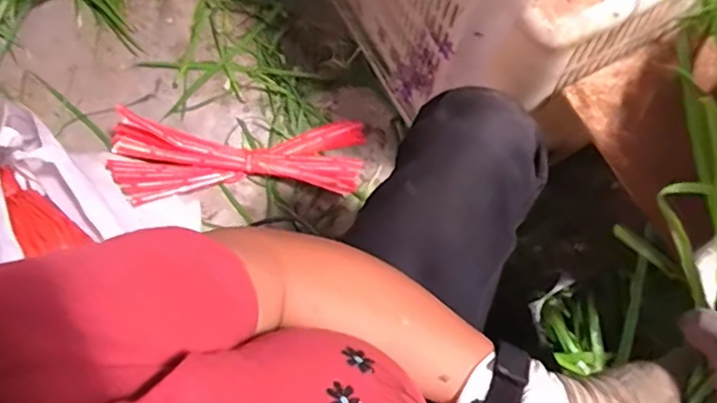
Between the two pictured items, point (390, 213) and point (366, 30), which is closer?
point (390, 213)

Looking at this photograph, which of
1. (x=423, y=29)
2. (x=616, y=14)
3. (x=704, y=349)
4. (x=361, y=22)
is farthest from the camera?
(x=361, y=22)

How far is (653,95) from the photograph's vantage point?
21.52 inches

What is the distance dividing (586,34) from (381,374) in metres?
0.338

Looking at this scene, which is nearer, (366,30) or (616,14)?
(616,14)

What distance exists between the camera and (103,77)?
89.3cm

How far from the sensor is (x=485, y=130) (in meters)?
0.426

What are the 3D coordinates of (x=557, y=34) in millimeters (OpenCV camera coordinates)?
(159, -133, 465)

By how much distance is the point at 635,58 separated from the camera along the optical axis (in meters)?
0.551

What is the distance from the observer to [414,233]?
1.439ft

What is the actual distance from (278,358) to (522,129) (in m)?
0.272

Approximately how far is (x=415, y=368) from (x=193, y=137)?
0.568 meters

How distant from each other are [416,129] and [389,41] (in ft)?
1.148

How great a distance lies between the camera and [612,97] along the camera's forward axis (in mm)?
541

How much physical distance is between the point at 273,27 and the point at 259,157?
0.677 feet

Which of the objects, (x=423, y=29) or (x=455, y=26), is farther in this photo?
(x=423, y=29)

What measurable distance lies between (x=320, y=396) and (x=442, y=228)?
21.1 centimetres

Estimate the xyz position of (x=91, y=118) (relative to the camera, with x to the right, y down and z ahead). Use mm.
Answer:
(-390, -121, 858)

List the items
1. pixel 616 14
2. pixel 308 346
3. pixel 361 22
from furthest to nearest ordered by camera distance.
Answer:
pixel 361 22
pixel 616 14
pixel 308 346

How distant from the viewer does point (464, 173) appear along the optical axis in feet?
1.407

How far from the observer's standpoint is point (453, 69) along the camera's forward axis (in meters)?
0.636

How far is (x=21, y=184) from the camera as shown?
0.754 m

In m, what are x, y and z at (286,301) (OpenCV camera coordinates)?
(-0.043, 0.059, 0.347)
